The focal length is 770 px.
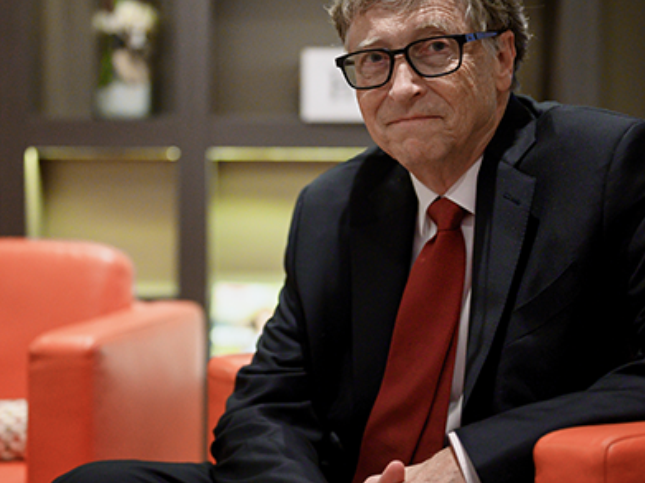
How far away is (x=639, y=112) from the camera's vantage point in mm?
2735

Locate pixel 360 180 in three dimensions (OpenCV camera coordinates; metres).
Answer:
(0.06, -0.10, 1.27)

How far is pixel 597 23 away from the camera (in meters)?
2.37

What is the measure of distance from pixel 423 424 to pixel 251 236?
5.70 feet

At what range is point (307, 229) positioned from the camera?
49.8 inches

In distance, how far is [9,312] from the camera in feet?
6.02

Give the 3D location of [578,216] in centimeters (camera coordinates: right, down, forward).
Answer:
(34, -3, 105)

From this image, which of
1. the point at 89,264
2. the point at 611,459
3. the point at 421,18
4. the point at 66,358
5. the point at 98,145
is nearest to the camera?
the point at 611,459

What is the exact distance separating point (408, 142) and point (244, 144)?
1.32 m

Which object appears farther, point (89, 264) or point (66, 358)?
point (89, 264)

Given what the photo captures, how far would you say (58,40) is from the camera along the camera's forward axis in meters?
2.61

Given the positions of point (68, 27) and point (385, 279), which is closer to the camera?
point (385, 279)

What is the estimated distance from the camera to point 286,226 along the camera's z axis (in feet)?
9.08

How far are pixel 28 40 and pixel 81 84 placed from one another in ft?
1.10

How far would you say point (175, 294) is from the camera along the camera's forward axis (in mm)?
2426

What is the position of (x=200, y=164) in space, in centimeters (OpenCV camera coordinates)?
(-38, -24, 235)

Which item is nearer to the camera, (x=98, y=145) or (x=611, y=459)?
(x=611, y=459)

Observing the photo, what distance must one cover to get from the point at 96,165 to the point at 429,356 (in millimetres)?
1891

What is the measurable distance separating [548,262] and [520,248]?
41 mm

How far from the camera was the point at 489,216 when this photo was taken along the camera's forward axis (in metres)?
1.11

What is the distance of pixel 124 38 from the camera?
2.44 metres

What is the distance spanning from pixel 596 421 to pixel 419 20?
573 mm

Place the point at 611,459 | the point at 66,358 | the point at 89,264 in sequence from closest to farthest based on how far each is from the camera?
the point at 611,459, the point at 66,358, the point at 89,264
